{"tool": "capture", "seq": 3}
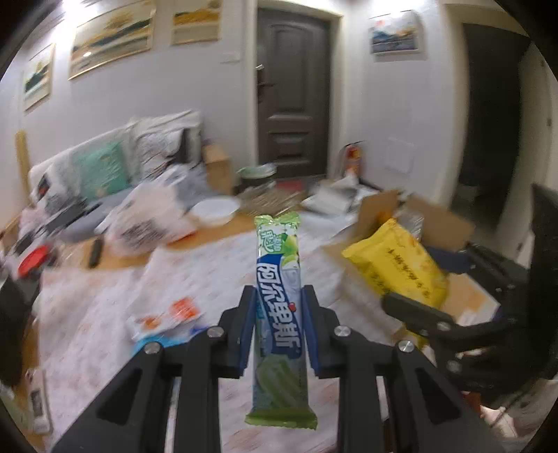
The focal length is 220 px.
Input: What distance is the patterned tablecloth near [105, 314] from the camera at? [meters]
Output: 0.3 meters
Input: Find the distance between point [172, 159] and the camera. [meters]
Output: 1.3 meters
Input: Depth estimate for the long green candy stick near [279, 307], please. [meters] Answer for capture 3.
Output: 0.1 meters
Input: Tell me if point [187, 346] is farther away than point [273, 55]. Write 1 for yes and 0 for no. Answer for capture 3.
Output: 0
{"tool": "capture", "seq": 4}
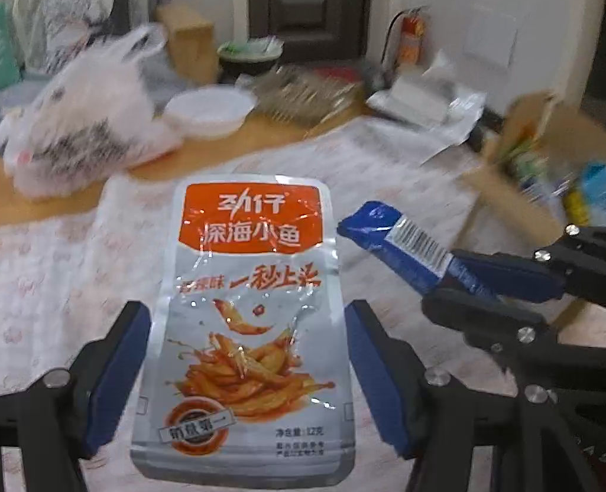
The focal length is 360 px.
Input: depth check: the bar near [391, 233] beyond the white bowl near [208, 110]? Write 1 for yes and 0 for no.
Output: 0
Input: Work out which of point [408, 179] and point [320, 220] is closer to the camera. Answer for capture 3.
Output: Point [320, 220]
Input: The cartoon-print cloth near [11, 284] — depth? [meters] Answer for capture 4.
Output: 0.3 meters
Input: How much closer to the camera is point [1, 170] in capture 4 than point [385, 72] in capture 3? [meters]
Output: 0.9 meters
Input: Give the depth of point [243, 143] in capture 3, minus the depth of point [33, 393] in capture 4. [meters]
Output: 1.6 meters
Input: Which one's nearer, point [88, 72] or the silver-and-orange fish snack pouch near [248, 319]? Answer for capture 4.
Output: The silver-and-orange fish snack pouch near [248, 319]
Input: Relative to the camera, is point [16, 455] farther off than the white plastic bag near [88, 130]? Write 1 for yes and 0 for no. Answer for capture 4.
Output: 0
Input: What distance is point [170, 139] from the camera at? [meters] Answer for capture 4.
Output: 0.5 meters
